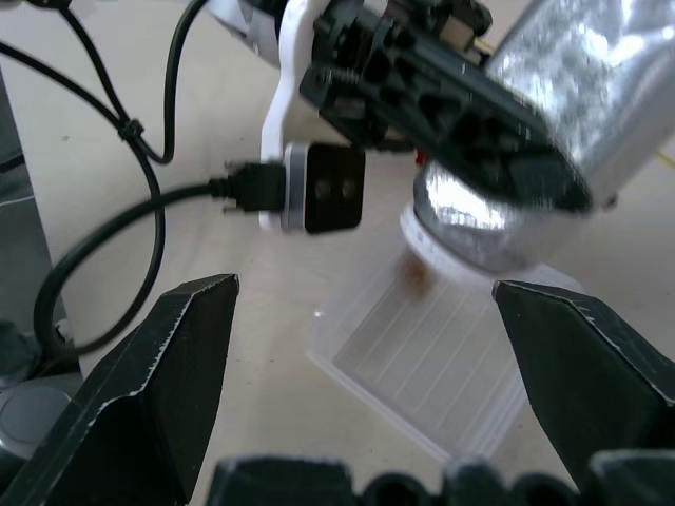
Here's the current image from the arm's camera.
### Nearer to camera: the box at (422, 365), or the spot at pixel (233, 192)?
The spot at pixel (233, 192)

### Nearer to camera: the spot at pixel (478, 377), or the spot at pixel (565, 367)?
The spot at pixel (565, 367)

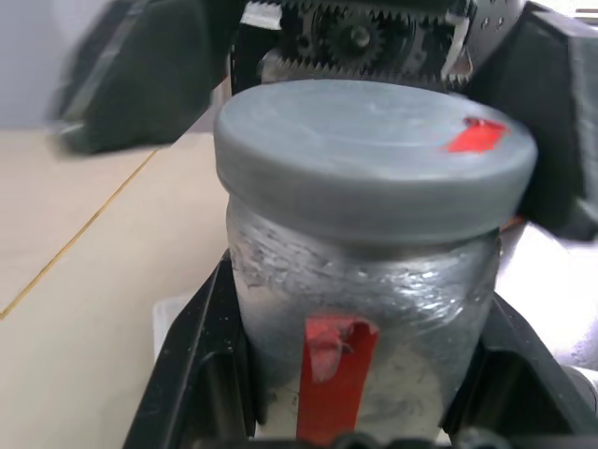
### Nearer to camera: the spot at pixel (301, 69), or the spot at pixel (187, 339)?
The spot at pixel (187, 339)

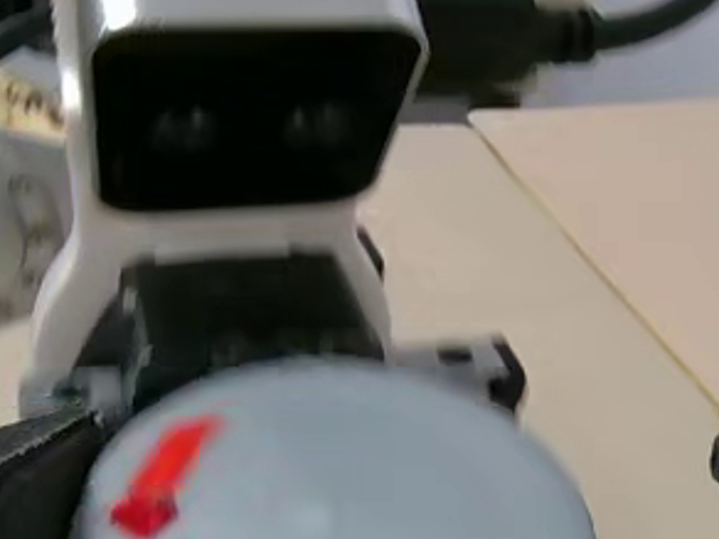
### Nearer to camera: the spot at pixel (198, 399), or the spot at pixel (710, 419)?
The spot at pixel (198, 399)

